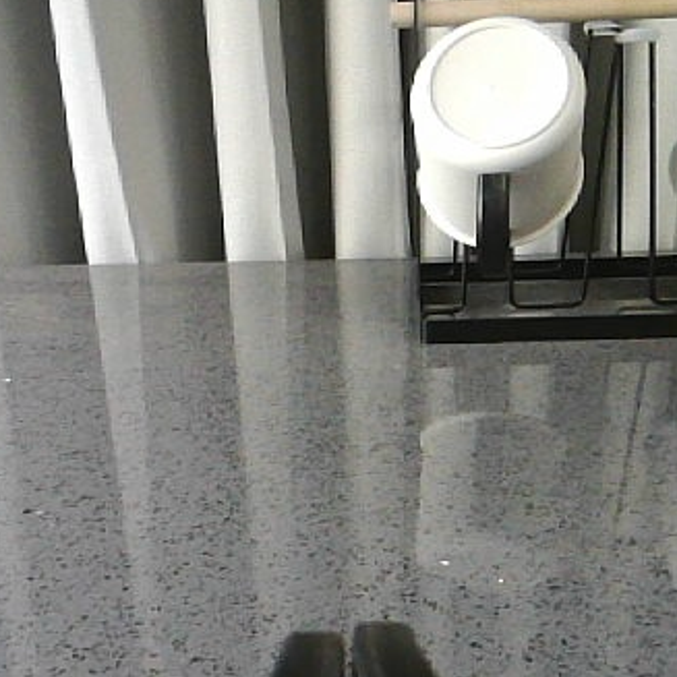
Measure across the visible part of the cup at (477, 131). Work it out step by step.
True size ≈ 8.1 cm
Opposite edges: (415, 131), (580, 131)
Size in pixels = 580 − 415 = 165 px
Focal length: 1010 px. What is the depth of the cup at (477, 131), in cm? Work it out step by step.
Depth = focal length × true size / size in pixels = 1010 × 8.1 / 165 = 49.6 cm
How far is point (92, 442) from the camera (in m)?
0.464
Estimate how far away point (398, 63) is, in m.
0.685
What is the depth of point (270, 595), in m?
0.341
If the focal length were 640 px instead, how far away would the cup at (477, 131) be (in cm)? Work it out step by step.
Depth = focal length × true size / size in pixels = 640 × 8.1 / 165 = 31.4 cm
